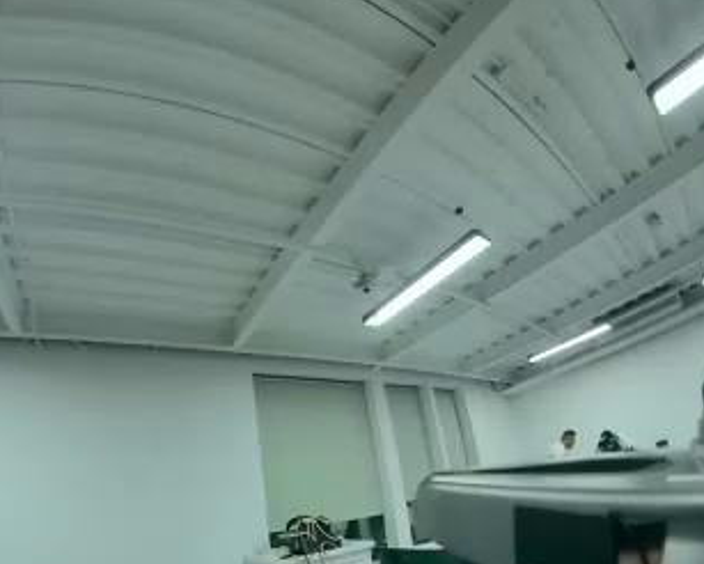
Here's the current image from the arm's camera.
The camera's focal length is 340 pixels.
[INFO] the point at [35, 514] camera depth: 51.6 inches
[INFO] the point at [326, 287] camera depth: 112.4 inches
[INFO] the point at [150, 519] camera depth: 70.2 inches
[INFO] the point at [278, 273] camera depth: 93.7 inches
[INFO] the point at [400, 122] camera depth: 66.0 inches
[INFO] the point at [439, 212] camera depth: 95.9 inches
